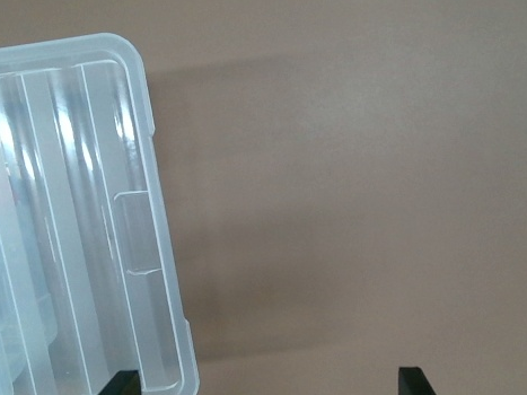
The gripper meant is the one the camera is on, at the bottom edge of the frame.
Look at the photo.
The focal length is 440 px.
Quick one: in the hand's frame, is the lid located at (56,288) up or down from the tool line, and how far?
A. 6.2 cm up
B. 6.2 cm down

B

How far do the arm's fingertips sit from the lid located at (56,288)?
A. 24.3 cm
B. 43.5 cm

B

